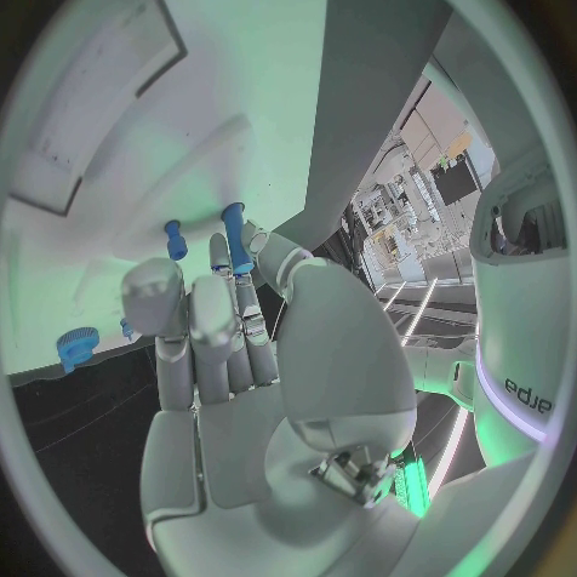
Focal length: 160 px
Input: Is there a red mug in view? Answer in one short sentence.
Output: No, there is no red mug in view.
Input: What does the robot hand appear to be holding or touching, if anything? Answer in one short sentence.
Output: Its thumb and a finger appear to be at the longer blue peg.
Input: What is the range offset of pixel <193, 203> behind pixel <188, 121>? (Unit: metres) No need to be exact. Digits only.
Output: 0.05
Input: Let me check the distance from the blue peg at <236, 235> to pixel <275, 155>. (Unit: metres) No need to be exact. Digits only.
Output: 0.06
Input: Find the distance between the blue peg at <236, 235> and the camera. (Unit: metres) No need to be exact. Digits only.
Output: 0.12
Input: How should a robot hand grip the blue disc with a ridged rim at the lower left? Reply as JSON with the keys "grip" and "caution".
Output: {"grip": "pinch the ridged rim from opposite sides with the fingertips", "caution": "use light force and avoid bumping the nearby parts"}
